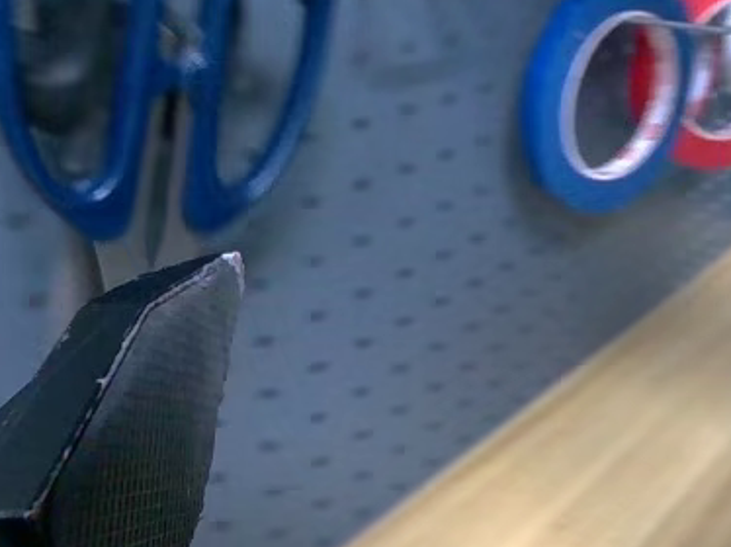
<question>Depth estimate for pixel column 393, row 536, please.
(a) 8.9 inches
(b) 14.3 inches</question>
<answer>b</answer>
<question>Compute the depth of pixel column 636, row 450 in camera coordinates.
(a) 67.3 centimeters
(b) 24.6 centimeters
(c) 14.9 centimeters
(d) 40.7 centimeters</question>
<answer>d</answer>
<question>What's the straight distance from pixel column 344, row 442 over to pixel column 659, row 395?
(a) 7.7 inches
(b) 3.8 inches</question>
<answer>a</answer>
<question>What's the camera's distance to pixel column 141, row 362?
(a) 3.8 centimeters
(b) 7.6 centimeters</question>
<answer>b</answer>
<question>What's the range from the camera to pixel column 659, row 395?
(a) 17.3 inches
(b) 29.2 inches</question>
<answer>a</answer>
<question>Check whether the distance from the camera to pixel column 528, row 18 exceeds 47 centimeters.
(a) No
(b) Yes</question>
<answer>a</answer>
